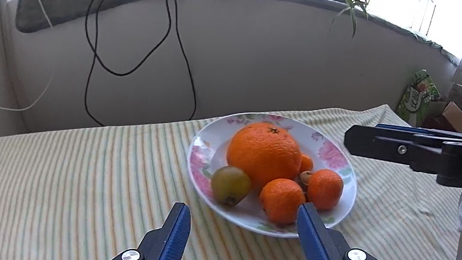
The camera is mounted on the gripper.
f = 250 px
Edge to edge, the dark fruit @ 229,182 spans 3.2 centimeters.
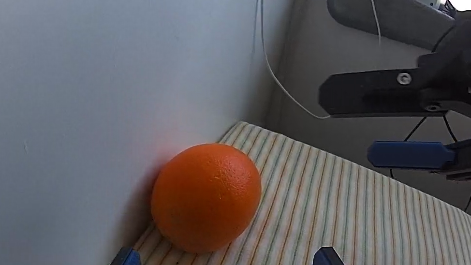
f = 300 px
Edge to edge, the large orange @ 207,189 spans 7.0 centimeters.
